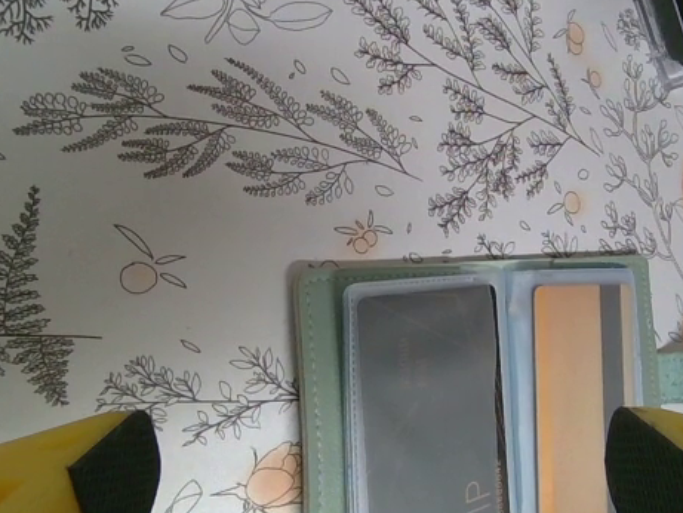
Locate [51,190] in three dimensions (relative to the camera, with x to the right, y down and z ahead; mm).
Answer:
(-67, -15, 135)

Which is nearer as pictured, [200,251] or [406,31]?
[200,251]

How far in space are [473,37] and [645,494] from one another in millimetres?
161

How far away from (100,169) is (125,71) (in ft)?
0.083

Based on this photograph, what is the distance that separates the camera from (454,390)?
6.94 inches

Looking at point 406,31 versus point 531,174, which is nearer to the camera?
point 406,31

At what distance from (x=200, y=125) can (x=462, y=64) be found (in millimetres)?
96

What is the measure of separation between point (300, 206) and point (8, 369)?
80 millimetres

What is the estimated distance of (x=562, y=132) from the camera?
218 millimetres

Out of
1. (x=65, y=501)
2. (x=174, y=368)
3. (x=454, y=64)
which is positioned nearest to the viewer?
(x=65, y=501)

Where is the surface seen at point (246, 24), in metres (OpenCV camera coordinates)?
(-0.026, -0.064, 0.158)

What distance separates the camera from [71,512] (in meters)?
0.073

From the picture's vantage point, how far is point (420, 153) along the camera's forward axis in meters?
0.185

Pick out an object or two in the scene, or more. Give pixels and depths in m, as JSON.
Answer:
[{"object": "card holder", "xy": [319, 430], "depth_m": 0.160}, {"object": "dark grey card", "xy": [424, 430], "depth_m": 0.170}, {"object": "orange card", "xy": [577, 417], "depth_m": 0.203}]

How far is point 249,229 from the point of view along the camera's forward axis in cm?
15.7

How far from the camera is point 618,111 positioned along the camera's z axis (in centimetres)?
23.6

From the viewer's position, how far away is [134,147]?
144 millimetres

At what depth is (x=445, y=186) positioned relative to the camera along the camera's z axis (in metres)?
0.190
